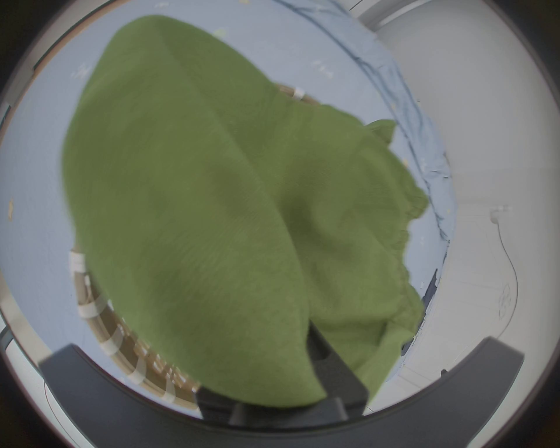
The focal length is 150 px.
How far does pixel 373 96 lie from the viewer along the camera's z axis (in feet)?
0.93

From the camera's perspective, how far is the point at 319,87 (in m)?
0.20

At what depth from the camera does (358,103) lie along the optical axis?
251 mm

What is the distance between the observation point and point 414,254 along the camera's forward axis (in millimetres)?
388

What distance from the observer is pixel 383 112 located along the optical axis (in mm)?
301

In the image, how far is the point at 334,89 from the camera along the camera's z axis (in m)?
0.22

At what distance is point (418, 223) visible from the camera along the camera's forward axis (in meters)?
0.40
